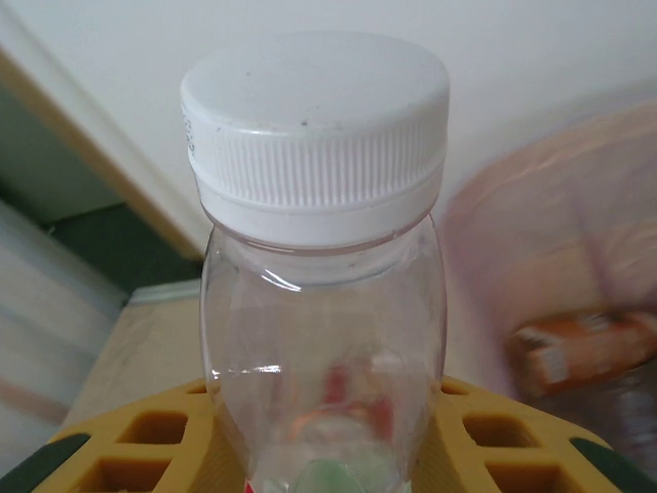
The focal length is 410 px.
| lens-to-pixel (364, 64) distance (mm) | 62 |
| lens-to-pixel (492, 280) distance (mm) | 309 |
| lens-to-pixel (252, 324) distance (mm) | 73 |
| lens-to-pixel (339, 304) distance (mm) | 71 |
| lens-to-pixel (514, 225) distance (mm) | 289 |
| lens-to-pixel (500, 311) distance (mm) | 337 |
